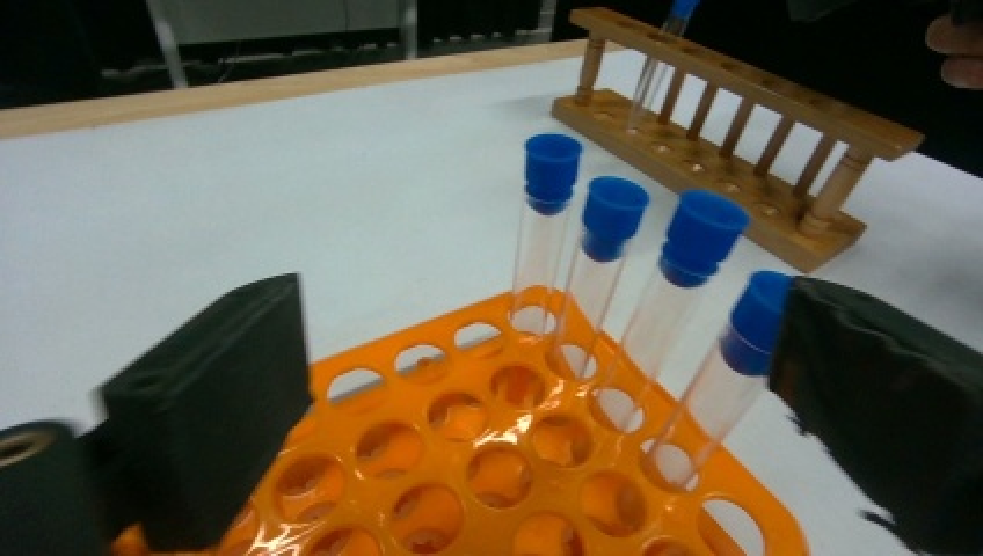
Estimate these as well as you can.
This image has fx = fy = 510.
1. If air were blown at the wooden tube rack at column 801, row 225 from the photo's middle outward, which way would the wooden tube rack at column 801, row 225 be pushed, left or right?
Right
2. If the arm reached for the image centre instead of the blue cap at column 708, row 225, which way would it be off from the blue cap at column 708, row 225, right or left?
Left
